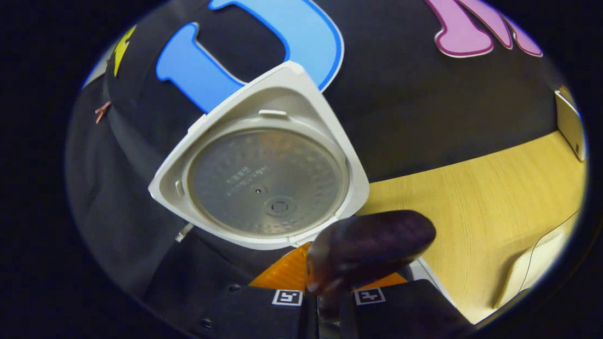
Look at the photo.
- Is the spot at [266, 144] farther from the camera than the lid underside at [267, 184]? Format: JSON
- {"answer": false}
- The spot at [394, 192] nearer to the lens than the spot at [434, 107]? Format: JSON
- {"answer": false}
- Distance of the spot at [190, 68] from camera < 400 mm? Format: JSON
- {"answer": true}
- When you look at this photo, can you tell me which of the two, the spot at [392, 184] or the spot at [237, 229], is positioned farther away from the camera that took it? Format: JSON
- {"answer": "spot at [392, 184]"}
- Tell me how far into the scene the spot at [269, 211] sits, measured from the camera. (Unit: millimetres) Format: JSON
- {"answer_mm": 208}
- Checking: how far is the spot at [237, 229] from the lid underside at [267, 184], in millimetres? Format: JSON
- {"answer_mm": 99}
